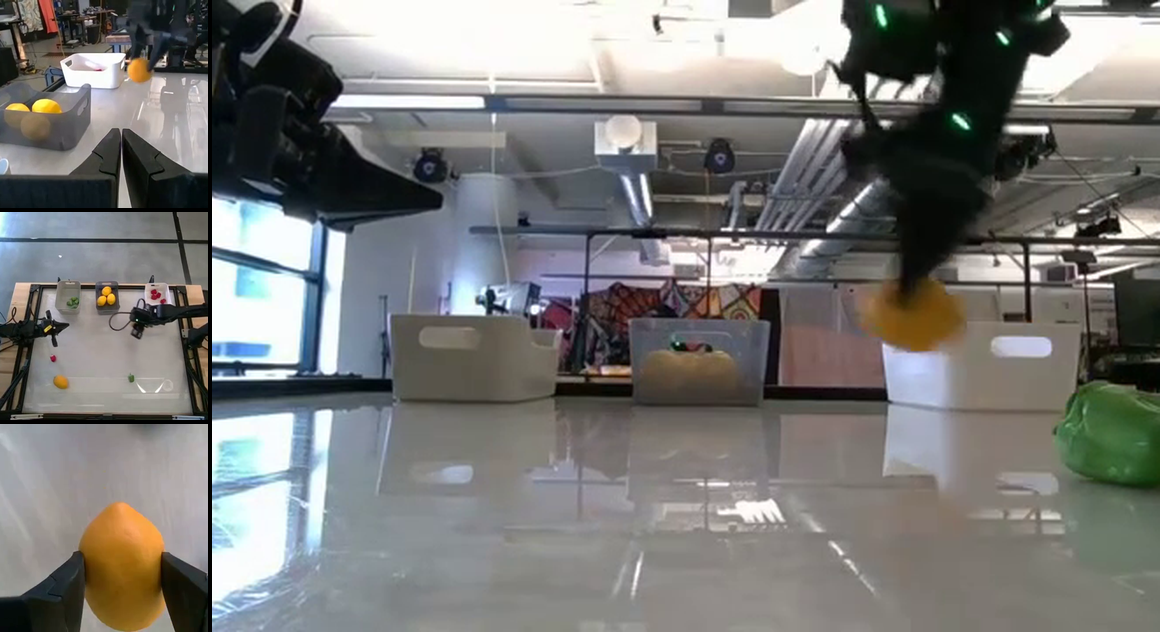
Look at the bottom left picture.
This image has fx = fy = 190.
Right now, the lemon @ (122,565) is 0.7 inches from the gripper tips.
